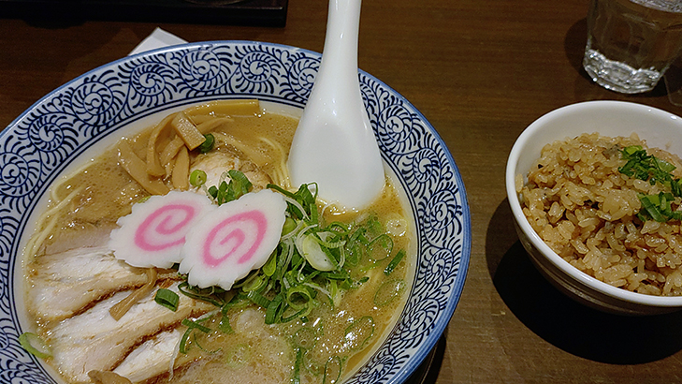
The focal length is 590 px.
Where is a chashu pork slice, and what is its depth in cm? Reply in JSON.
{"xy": [112, 335], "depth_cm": 24.1}
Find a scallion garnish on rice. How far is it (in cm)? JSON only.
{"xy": [653, 176], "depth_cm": 26.4}
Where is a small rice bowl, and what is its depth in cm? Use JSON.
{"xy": [613, 225], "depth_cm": 25.8}
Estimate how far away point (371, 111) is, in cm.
28.8
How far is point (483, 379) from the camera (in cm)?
25.7
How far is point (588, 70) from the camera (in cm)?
38.7
